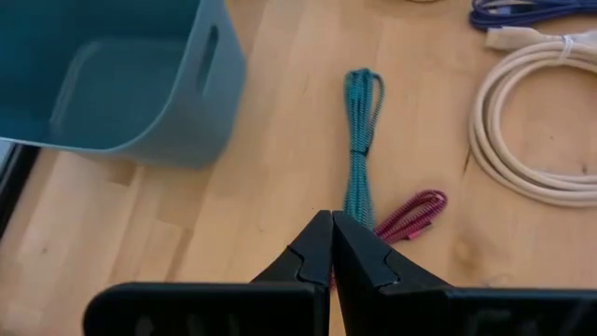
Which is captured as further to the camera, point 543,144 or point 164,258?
point 164,258

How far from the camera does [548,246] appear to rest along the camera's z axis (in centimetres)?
24.5

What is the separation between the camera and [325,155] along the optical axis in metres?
0.302

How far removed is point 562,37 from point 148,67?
0.438 meters

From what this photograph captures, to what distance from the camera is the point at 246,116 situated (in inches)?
12.99

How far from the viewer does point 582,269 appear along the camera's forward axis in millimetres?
237

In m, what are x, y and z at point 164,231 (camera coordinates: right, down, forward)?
(-0.143, 0.063, 0.315)

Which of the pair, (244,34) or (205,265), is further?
(244,34)

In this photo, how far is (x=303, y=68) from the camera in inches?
13.03

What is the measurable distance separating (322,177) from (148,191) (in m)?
0.191

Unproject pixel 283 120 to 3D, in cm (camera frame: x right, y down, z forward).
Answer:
(-1.9, -5.3, 32.0)

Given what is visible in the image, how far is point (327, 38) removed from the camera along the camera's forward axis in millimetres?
335

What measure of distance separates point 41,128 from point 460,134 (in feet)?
1.547

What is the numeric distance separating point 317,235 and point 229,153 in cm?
25.6

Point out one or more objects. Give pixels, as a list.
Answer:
- magenta cable [409,215]
- teal cable [360,140]

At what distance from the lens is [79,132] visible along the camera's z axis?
367 millimetres

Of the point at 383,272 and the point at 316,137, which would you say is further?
the point at 316,137

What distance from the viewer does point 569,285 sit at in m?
0.236
